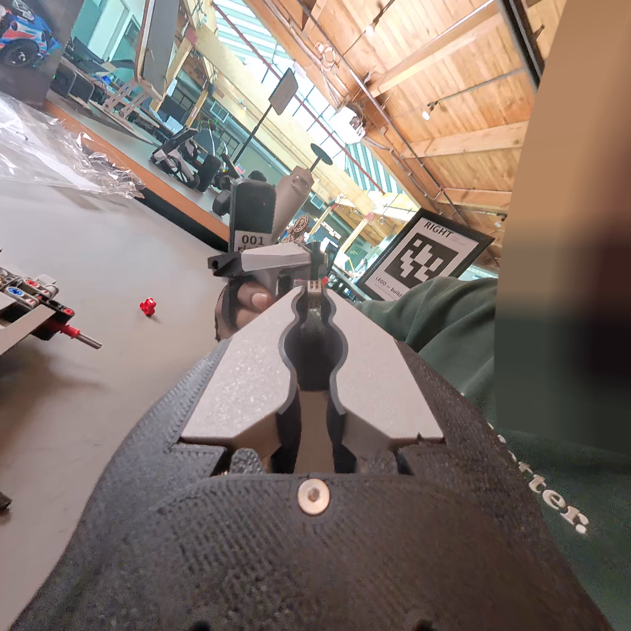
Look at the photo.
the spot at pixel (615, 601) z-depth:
0.15 m
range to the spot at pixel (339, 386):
0.08 m
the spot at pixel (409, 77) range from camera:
3.69 m
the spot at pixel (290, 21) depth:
3.99 m
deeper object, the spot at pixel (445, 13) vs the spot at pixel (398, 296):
The spot at pixel (445, 13)
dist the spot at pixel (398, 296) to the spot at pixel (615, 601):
0.66 m
